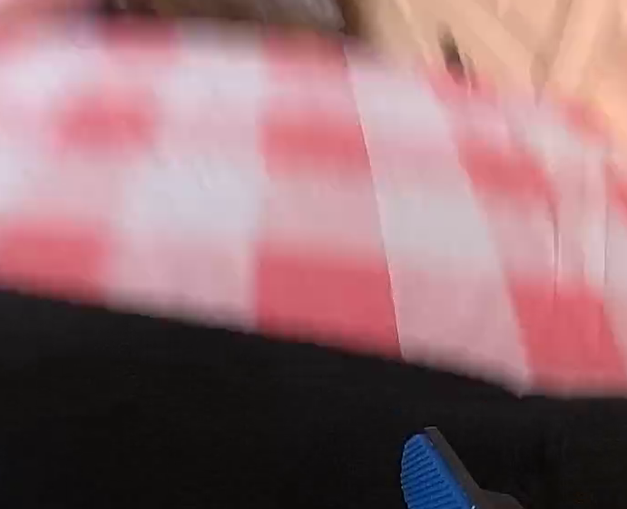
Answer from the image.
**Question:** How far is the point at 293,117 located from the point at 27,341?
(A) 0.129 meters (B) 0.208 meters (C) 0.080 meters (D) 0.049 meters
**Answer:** (B)

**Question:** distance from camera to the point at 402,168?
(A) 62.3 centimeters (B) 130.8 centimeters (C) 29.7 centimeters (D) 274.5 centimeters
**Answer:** (C)

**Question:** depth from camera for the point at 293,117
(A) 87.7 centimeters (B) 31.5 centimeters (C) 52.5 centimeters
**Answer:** (B)

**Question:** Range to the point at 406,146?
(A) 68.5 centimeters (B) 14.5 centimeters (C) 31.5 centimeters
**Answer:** (C)

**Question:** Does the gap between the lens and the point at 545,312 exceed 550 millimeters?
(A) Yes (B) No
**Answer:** (B)

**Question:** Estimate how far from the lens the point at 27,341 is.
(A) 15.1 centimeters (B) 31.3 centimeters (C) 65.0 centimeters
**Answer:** (A)

